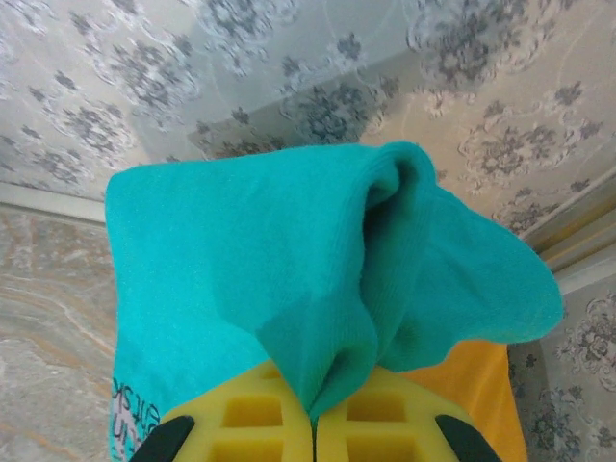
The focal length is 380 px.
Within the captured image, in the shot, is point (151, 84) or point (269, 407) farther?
point (151, 84)

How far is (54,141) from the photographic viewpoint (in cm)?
29.9

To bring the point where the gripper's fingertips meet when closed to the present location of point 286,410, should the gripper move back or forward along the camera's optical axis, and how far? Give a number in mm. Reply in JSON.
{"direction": "back", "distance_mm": 27}

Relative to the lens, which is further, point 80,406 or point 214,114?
point 80,406

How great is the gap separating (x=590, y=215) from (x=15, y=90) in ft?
1.322

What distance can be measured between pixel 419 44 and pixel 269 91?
0.087m

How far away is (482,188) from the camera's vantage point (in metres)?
0.267

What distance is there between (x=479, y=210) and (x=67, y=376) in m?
0.349

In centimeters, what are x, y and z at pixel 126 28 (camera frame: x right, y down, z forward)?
(-9.7, -10.8, 19.8)

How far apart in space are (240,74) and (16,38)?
13.2cm

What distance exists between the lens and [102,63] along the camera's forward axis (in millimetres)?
222

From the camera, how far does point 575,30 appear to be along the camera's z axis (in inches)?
6.41

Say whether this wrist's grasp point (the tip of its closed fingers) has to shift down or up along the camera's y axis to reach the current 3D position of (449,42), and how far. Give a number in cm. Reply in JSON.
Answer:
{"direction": "up", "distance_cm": 12.5}

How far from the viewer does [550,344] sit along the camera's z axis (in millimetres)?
306

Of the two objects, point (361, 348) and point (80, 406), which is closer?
point (361, 348)

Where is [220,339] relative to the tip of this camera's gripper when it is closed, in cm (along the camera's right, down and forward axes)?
(-2.8, -0.3, 2.0)

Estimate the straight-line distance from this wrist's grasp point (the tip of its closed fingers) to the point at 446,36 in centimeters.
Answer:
16.4

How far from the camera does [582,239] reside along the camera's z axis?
26.6 centimetres

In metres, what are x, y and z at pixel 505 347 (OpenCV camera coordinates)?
(0.155, 0.092, 0.294)

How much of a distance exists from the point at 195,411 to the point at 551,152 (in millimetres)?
247

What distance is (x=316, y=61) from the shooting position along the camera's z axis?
198mm

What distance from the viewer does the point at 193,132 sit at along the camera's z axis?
0.865ft

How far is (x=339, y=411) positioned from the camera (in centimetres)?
6.6

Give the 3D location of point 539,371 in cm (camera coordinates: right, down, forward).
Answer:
(19.3, 11.7, 31.2)

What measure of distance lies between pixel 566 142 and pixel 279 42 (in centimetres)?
17.4

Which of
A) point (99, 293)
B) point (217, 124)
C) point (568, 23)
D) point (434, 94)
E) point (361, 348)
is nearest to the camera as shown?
point (361, 348)

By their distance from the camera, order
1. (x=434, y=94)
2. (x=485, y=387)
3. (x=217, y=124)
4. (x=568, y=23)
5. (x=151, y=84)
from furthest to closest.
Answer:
(x=485, y=387) > (x=217, y=124) > (x=151, y=84) > (x=434, y=94) > (x=568, y=23)
